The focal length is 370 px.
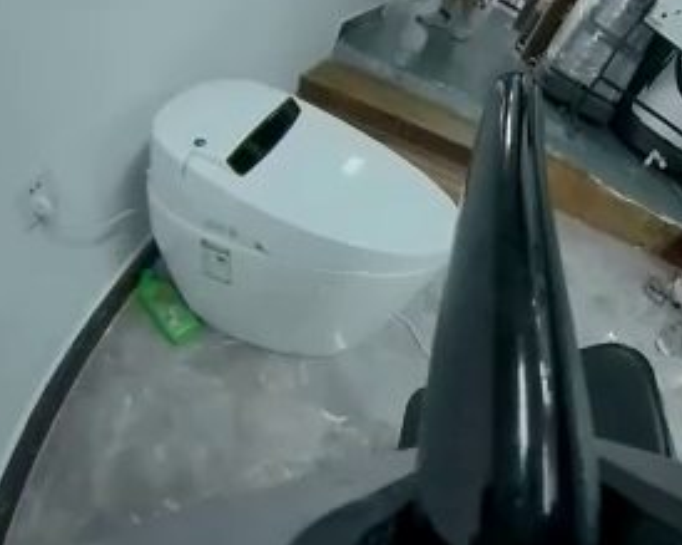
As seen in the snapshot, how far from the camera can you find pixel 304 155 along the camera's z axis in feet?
2.55

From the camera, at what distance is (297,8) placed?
1.25 m

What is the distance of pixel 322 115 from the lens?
35.17 inches

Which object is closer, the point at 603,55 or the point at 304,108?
the point at 304,108

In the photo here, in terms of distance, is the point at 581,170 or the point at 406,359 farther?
the point at 581,170

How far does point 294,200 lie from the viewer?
0.69m

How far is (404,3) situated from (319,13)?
5.879 ft

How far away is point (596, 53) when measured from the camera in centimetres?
191.1

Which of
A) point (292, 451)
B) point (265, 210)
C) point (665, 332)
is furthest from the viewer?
point (665, 332)

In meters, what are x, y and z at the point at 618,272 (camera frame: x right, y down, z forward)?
(1.403, 0.015, 1.584)

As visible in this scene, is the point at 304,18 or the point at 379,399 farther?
the point at 304,18

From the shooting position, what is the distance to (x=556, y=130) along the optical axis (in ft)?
6.10

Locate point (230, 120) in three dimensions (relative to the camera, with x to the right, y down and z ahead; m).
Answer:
(-0.224, -0.281, 0.742)

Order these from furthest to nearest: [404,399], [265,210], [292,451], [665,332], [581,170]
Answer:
[581,170] > [665,332] > [404,399] > [292,451] > [265,210]

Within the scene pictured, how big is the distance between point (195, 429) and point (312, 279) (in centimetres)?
46.1

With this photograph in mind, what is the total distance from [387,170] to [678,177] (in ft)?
8.77

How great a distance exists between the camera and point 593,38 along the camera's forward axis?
188.8 cm

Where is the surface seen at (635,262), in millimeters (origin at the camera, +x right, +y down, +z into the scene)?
(1630, -41, 1680)

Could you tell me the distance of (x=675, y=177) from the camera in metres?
2.00

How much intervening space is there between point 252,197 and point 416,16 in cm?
276.8

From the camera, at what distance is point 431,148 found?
65.35 inches

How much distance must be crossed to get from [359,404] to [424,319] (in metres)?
0.36

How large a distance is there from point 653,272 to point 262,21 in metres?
2.26
